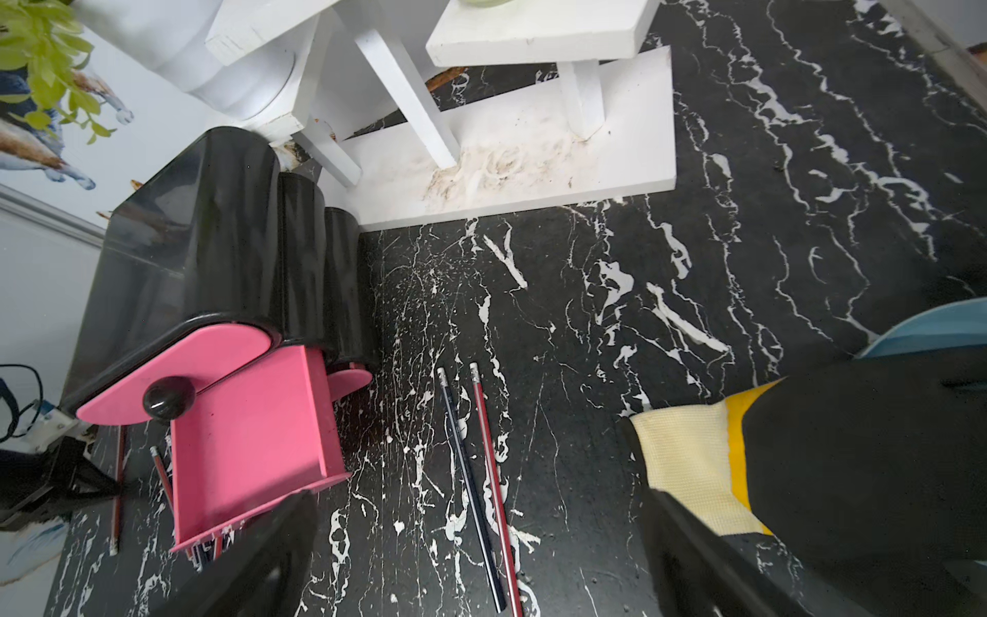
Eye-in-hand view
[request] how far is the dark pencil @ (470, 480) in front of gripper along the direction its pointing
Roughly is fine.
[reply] 15 centimeters
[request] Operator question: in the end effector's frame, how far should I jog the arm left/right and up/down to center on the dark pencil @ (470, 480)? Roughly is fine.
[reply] left by 1 centimeter, down by 17 centimeters
